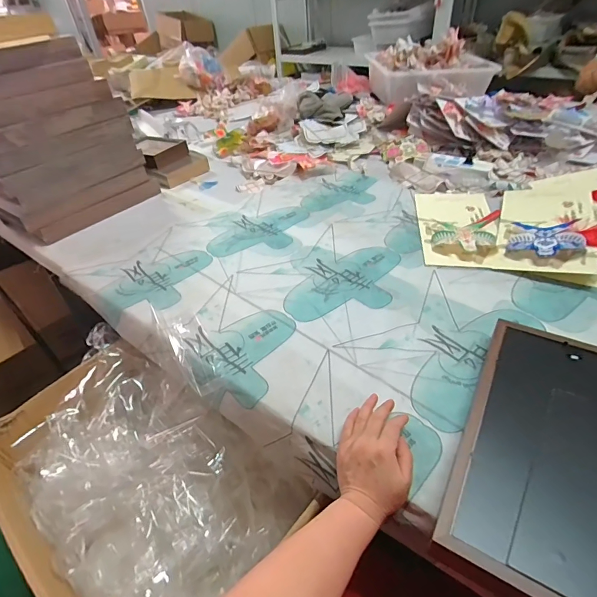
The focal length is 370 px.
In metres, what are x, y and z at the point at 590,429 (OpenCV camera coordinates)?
(0.368, 0.165, 0.466)

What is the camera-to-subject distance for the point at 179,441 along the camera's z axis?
0.68 metres

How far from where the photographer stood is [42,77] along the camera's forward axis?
868 mm

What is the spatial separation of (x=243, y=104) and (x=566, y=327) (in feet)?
6.06

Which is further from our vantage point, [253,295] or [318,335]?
[253,295]

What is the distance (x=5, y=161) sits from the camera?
834 mm

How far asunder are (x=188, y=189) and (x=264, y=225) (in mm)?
363

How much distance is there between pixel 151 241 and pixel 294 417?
63.4 centimetres

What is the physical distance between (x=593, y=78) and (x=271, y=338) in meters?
2.19

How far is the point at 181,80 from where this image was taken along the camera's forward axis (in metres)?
2.14

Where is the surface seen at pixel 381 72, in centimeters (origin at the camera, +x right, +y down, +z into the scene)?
(36.6, -99.6, 162.6)

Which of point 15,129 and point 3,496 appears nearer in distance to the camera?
point 3,496

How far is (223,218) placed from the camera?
3.305 feet

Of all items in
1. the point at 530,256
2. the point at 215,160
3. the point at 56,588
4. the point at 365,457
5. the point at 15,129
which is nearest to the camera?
the point at 365,457

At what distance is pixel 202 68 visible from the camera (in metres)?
2.01

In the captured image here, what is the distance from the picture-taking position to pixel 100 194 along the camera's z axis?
103.2cm

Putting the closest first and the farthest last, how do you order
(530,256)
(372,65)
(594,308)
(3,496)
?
1. (3,496)
2. (594,308)
3. (530,256)
4. (372,65)

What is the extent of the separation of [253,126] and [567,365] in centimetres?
134.2

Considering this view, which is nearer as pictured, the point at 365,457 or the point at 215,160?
the point at 365,457

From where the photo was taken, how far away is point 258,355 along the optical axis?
0.62 metres

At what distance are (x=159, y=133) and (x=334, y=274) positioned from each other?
45.68 inches

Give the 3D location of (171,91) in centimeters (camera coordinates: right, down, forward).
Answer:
(-73.4, -119.8, 214.0)

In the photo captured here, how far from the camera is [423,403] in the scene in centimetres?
52.4
